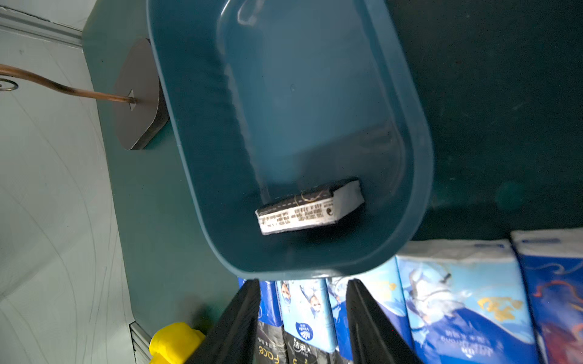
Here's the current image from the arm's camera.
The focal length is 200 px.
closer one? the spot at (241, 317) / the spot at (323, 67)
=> Of the spot at (323, 67) and the spot at (241, 317), the one nearer the lens is the spot at (241, 317).
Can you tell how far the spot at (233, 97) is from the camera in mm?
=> The z-distance from the camera to the spot at (233, 97) is 210 millimetres.
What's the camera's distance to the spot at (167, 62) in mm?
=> The distance from the camera to the spot at (167, 62) is 172 millimetres.
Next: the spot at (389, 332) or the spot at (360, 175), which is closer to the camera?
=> From the camera's viewpoint, the closer of the spot at (389, 332) and the spot at (360, 175) is the spot at (389, 332).
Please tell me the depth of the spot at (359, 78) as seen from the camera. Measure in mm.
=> From the viewpoint of this photo, the spot at (359, 78) is 143 millimetres away.
